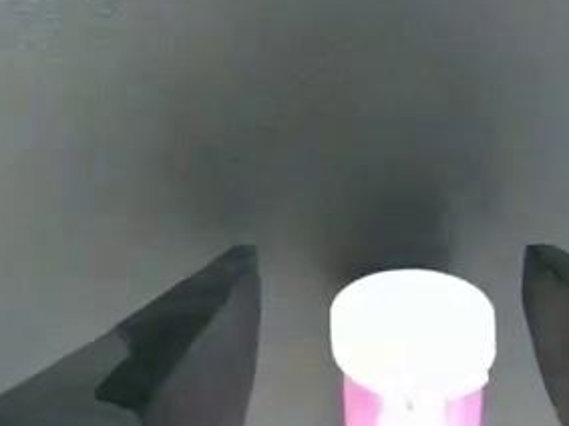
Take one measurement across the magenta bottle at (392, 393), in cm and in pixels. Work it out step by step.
Physical size ≈ 2.0 cm
Opposite edges: (344, 393), (481, 393)
Size in the image = 481 - 344 = 137 px
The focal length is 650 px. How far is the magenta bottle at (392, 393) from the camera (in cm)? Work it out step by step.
Distance from the camera = focal length × physical size / size in the image = 650 × 2.0 / 137 = 9.5 cm
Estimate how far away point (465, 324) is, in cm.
9.9
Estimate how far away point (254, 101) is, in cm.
10.9
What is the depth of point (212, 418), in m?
0.079
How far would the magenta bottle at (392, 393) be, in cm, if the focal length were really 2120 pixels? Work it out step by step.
Distance from the camera = focal length × physical size / size in the image = 2120 × 2.0 / 137 = 30.9 cm
